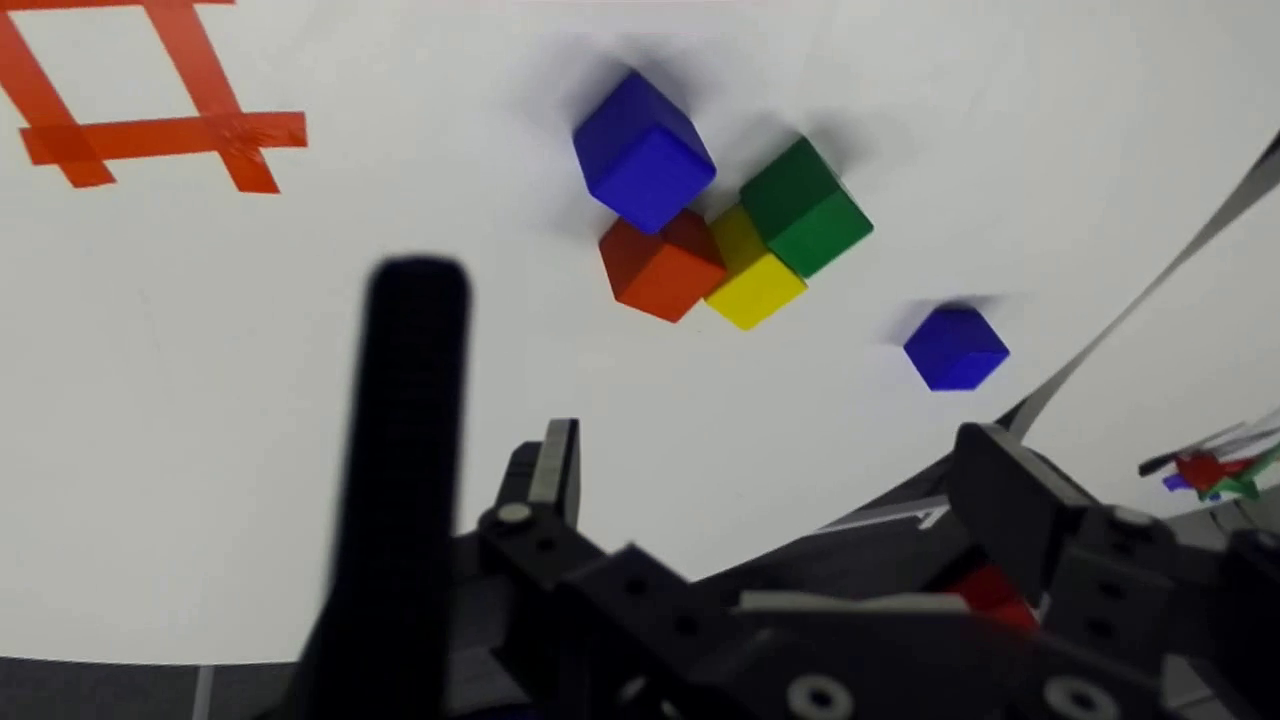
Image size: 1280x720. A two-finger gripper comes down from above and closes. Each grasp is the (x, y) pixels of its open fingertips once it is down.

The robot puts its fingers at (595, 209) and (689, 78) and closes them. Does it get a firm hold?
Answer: Yes

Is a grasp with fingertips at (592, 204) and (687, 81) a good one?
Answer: Yes

